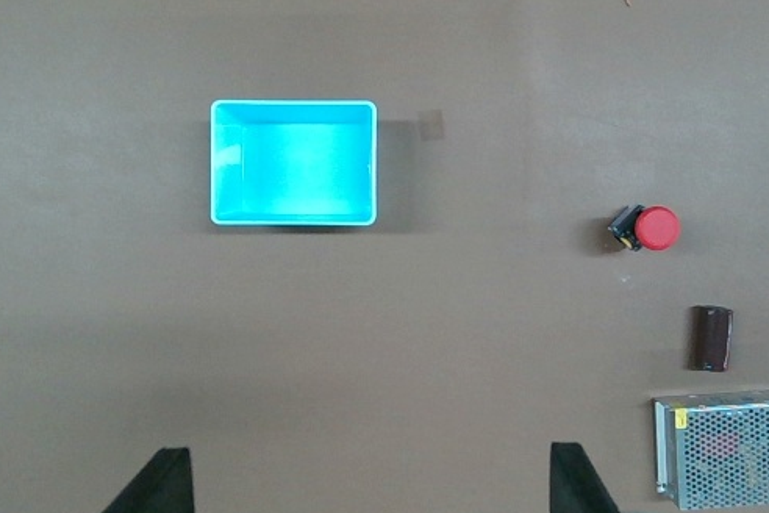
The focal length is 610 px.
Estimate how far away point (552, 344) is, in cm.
60.2
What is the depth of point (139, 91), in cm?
59.1
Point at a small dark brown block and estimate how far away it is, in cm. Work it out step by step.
Location: (713, 337)
Opposite edges: (708, 371), (712, 305)
Apparent size = √((712 - 708)² + (371 - 305)²) = 66 px
True size ≈ 6.4 cm
Distance = focal length · true size / apparent size = 610 · 6.4 / 66 = 59.2 cm
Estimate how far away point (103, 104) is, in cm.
59.0
